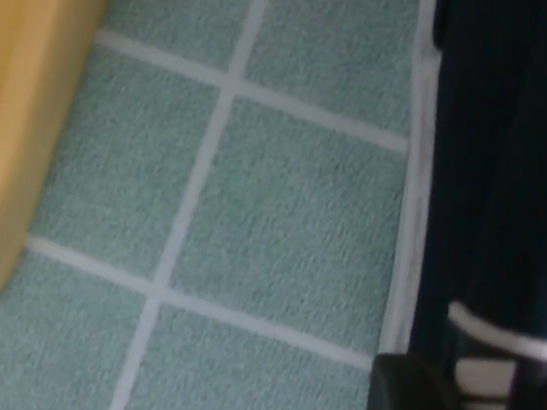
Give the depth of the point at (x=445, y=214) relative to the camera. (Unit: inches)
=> It's 4.6 inches away.
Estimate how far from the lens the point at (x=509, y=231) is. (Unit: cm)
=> Maybe 10.3 centimetres.
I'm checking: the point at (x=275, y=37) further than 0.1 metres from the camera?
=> yes
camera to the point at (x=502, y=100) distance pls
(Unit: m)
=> 0.110 metres.
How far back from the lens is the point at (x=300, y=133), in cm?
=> The point at (x=300, y=133) sits about 16.1 centimetres away.
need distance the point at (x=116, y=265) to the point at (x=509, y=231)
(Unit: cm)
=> The distance is about 8.2 centimetres.
